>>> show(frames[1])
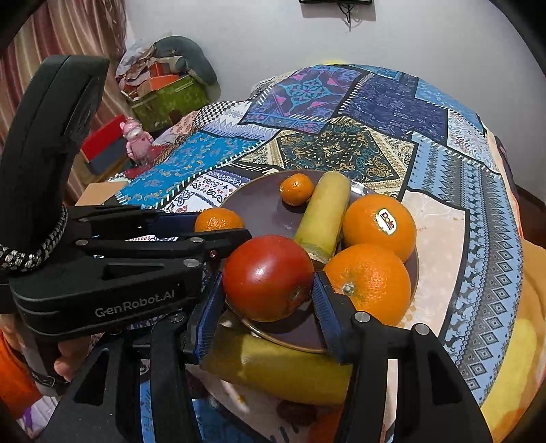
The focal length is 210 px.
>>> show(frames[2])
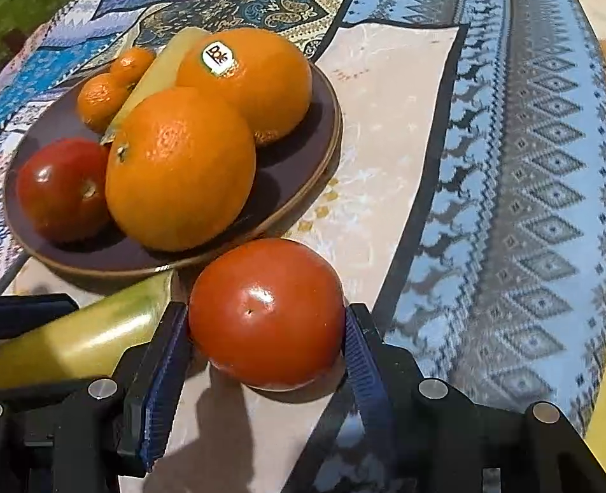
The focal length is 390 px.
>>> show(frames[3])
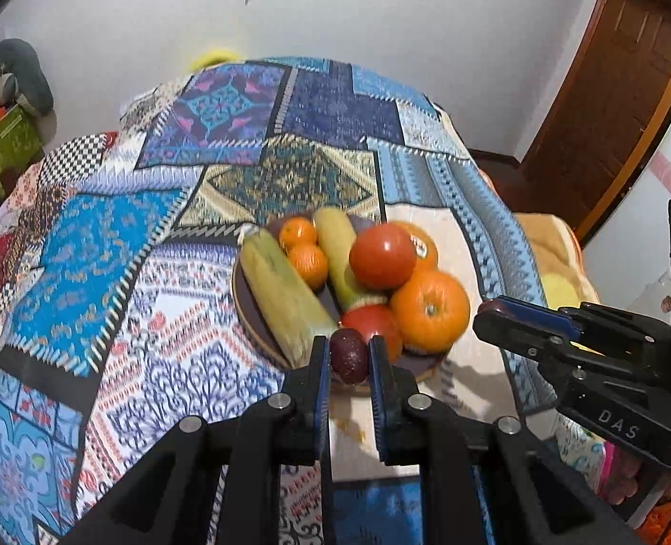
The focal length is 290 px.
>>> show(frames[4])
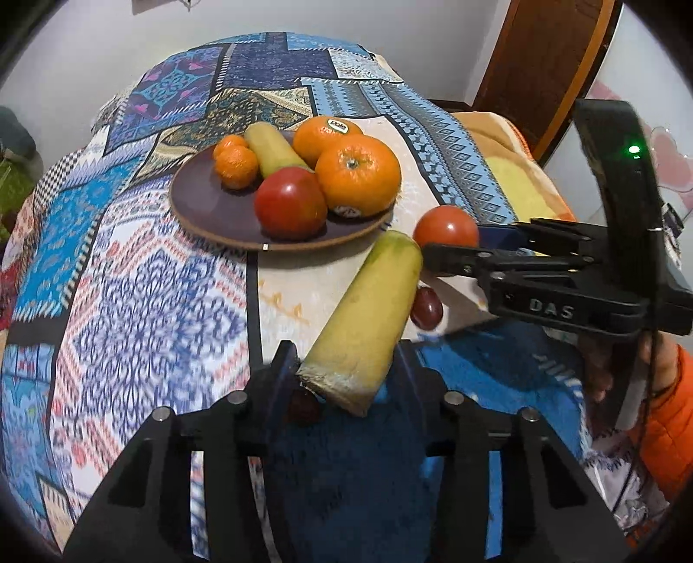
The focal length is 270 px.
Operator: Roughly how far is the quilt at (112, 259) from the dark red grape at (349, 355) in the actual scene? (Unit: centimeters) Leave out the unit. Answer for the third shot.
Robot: 25.8
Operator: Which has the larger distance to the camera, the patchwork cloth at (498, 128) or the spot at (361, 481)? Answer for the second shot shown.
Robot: patchwork cloth at (498, 128)
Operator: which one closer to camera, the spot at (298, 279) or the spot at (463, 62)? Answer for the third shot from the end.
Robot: spot at (298, 279)
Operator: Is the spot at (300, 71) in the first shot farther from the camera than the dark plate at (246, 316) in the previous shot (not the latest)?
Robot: yes
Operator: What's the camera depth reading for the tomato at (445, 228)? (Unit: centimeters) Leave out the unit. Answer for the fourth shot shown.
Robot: 16.4
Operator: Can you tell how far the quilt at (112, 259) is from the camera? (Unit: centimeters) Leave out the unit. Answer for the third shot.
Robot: 22.9
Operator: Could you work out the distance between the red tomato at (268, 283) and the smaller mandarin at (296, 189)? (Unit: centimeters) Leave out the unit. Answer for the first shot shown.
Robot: 12.5
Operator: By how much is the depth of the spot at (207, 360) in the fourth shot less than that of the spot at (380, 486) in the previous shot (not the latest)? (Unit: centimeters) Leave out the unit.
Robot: 2.5
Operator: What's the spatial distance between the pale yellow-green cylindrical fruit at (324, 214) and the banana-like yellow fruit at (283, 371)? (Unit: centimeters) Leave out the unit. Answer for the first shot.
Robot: 12.3
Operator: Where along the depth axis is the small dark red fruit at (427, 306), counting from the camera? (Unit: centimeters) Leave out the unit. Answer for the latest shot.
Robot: 15.9
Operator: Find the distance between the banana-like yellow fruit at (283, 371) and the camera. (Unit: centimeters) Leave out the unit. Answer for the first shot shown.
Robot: 10.2
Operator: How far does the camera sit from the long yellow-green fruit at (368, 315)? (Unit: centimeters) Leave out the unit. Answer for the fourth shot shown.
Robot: 11.9
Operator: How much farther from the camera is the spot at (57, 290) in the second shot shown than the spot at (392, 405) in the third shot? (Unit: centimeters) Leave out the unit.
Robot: 8.2
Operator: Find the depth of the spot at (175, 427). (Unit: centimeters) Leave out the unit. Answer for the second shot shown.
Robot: 12.5
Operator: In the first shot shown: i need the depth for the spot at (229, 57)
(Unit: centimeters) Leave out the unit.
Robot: 108.7
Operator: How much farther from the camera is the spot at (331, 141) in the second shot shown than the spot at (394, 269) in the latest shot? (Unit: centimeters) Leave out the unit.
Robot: 3.0
